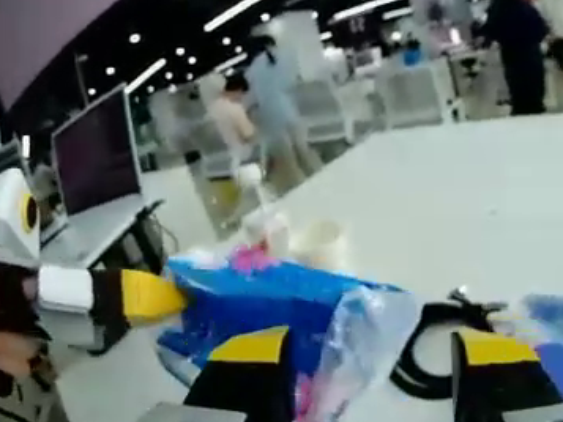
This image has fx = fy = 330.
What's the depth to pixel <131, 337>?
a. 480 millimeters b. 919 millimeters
a. 480 millimeters
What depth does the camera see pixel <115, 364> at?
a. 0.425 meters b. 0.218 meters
a. 0.425 meters
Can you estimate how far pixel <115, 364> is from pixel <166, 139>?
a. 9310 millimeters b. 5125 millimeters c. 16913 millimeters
b. 5125 millimeters
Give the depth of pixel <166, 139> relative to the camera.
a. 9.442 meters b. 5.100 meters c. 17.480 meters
b. 5.100 meters
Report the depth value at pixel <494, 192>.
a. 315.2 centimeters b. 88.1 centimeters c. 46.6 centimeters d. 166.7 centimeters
c. 46.6 centimeters
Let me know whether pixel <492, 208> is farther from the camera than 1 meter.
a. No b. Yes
a. No
